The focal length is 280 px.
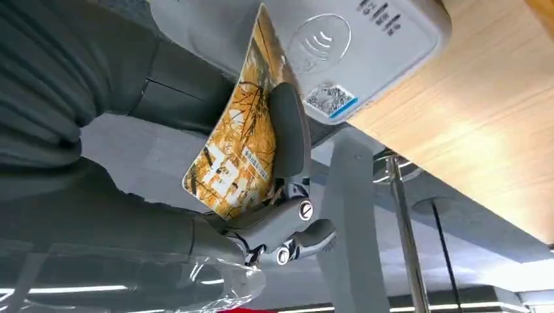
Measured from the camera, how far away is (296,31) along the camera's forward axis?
12.8 cm

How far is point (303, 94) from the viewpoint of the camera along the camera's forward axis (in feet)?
0.506

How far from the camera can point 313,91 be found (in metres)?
0.152

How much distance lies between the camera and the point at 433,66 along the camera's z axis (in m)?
0.174

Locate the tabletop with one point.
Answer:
(470,117)

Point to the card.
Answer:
(238, 144)

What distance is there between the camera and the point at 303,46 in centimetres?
13.3

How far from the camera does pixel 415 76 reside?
0.181m

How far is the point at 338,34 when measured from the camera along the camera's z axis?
12.6 centimetres

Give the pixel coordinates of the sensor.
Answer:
(356, 49)
